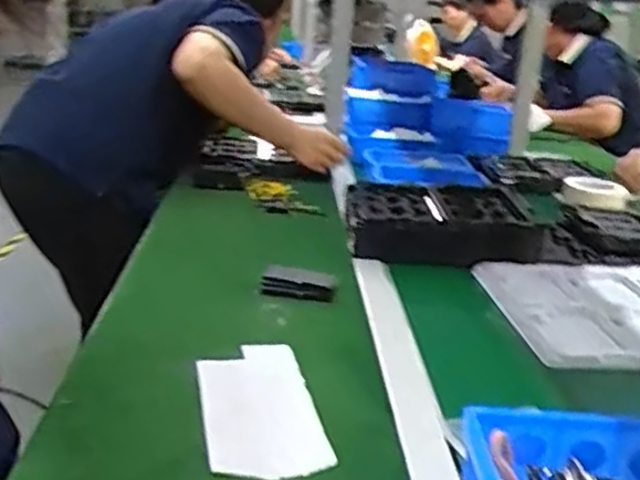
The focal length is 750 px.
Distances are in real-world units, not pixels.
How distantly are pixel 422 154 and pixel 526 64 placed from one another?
50.3 cm

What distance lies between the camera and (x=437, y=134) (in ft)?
6.30

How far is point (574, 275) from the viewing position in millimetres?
1088

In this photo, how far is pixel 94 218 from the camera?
4.625ft

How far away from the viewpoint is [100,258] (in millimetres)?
1522

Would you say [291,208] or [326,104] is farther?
[326,104]

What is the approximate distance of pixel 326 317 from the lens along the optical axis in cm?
86.8

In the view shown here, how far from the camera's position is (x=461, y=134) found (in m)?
1.91

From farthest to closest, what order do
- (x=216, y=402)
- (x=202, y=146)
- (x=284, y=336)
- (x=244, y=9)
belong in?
(x=202, y=146)
(x=244, y=9)
(x=284, y=336)
(x=216, y=402)

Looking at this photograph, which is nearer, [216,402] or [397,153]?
[216,402]

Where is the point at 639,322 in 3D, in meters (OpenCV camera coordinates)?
(0.407, 0.105, 0.960)

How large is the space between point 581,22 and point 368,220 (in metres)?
1.92

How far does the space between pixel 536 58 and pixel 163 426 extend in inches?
60.83

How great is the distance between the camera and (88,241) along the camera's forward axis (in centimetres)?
147.8

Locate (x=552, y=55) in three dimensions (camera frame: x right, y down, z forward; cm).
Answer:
(79.5, -63.1, 257.3)

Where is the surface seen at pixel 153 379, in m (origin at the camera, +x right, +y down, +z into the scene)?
(-0.147, 0.123, 0.665)

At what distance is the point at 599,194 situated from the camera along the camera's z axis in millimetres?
1479

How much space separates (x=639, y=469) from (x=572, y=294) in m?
0.51

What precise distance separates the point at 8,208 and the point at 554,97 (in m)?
1.93

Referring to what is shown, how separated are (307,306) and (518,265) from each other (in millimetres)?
360

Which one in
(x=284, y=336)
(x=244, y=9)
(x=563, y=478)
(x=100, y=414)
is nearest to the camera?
(x=563, y=478)

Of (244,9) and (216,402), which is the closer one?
(216,402)

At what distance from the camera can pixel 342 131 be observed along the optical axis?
2101 mm
